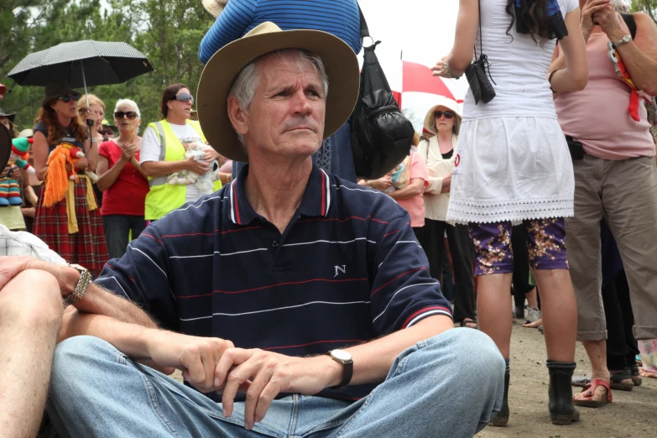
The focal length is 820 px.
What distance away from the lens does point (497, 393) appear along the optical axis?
7.55ft

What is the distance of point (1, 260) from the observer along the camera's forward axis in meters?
2.45

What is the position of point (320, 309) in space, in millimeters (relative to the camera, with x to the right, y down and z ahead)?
(-25, 301, 2729)

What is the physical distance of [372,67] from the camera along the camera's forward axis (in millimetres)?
3838

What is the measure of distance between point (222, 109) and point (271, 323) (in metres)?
0.94

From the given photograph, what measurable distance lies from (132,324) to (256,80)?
102cm

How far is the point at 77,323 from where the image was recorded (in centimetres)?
256

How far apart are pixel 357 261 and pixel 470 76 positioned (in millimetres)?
1844

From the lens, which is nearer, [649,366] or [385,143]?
[385,143]

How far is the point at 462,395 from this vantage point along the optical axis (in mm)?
2203

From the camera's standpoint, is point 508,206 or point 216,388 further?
point 508,206

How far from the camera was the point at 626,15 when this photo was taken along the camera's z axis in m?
4.94

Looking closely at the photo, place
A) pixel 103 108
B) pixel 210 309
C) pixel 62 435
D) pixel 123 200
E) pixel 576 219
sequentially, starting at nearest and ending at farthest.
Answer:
pixel 62 435, pixel 210 309, pixel 576 219, pixel 123 200, pixel 103 108

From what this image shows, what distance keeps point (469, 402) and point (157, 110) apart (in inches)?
984

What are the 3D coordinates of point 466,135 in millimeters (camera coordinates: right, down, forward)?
(737, -445, 4359)

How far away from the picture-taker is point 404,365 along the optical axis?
90.5 inches

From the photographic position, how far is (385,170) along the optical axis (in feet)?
13.0

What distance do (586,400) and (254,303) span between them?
261 centimetres

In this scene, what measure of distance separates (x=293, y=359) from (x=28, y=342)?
28.4 inches

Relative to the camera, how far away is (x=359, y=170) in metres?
4.01

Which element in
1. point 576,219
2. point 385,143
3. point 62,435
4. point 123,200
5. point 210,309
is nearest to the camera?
point 62,435

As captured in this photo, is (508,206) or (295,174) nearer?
(295,174)

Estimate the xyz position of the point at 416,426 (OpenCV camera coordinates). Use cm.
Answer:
(24, 56, 221)
